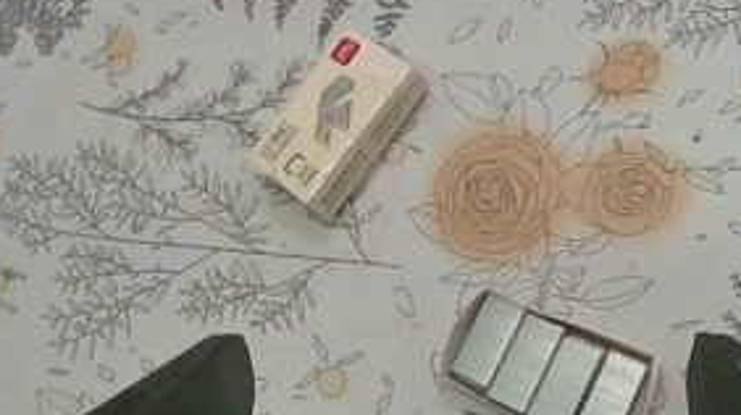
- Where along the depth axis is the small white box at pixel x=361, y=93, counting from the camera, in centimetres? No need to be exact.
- 32 cm
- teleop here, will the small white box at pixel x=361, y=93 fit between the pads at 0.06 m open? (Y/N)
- Y
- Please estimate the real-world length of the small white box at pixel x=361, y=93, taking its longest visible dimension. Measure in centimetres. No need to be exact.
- 5 cm
